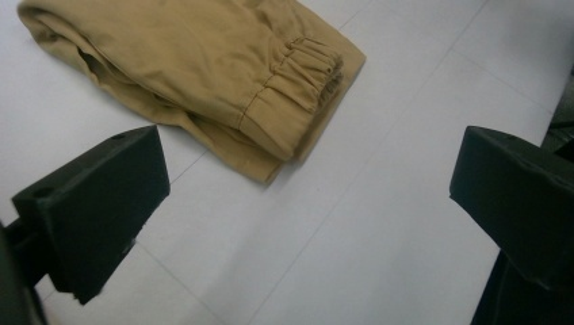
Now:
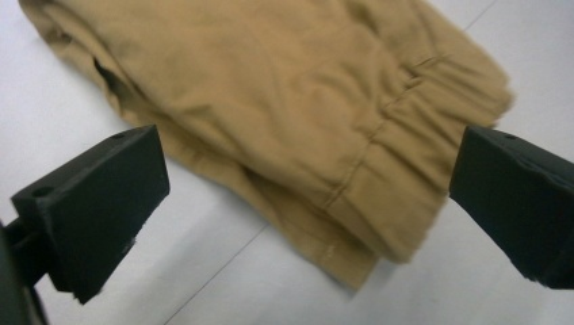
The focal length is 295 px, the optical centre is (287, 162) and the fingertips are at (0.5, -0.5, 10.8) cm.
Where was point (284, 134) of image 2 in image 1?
[210, 84]
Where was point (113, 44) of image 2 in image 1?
[92, 36]
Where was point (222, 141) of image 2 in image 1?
[171, 93]
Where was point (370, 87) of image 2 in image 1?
[264, 57]
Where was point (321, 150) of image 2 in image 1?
[232, 90]
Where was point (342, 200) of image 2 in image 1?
[245, 117]
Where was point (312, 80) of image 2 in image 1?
[229, 57]
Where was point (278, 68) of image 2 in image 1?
[208, 52]
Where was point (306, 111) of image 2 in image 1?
[224, 72]
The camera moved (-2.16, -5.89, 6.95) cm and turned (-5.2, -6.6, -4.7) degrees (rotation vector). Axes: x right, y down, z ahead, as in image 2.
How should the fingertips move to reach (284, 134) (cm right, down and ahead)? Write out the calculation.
Same point in image 1: (210, 84)
Lens distortion: small
Without the rotation = (210, 84) rotated by (5.2, 6.6, 4.7) degrees = (251, 52)
Shift in y = 52 - 134 = -82 px
Pixels from centre = 52 - 162 = -110 px
Depth = (focal length × move down - pixels from centre × move ahead) / shift = (295 × (-5.89) - (-110) × 6.95) / (-82) = (-1737.55 - (-764.5)) / (-82) = -973.05 / (-82) = 11.9 cm
Right of the camera = (x - centre x) × depth / focal length = (284 - 287) × 11.9 / 295 = -0.1 cm
Down from the camera = (y - centre y) × depth / focal length = (134 - 162) × 11.9 / 295 = -1.1 cm
Offset = (right, down, depth) - fingertips = (-0.1, -1.1, 11.9) - (0.5, -0.5, 10.8) = (-0.6, -0.6, 1.1) cm
Between the fingers? maybe
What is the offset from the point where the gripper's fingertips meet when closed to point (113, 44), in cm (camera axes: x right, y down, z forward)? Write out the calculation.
Same point in image 1: (92, 36)
Lens distortion: small
Without the rotation = (92, 36) rotated by (5.2, 6.6, 4.7) degrees = (142, -2)
Shift in y = -2 - 44 = -46 px
Pixels from centre = -2 - 162 = -164 px
Depth = (focal length × move down - pixels from centre × move ahead) / shift = (295 × (-5.89) - (-164) × 6.95) / (-46) = (-1737.55 - (-1139.8)) / (-46) = -597.75 / (-46) = 13.0 cm
Right of the camera ≈ -7.8 cm
Down from the camera ≈ -5.3 cm
Offset = (right, down, depth) - fingertips = (-7.8, -5.3, 13.0) - (0.5, -0.5, 10.8) = (-8.3, -4.8, 2.2) cm
Between the fingers? no
